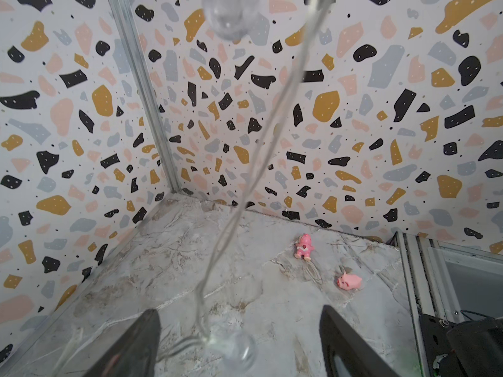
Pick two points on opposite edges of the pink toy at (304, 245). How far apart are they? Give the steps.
True span ≈ 5.6 cm
Edge pixels: (302, 256), (308, 234)
Span in pixels = sqrt((308 - 302)^2 + (256 - 234)^2) = 23 px
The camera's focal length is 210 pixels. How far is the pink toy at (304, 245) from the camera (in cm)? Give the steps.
Depth = focal length * true span / span in pixels = 210 * 5.6 / 23 = 51.1 cm
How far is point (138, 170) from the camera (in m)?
0.657
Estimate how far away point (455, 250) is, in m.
0.541
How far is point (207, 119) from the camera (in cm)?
61.0
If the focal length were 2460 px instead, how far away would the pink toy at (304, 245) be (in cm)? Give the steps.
Depth = focal length * true span / span in pixels = 2460 * 5.6 / 23 = 599.0 cm
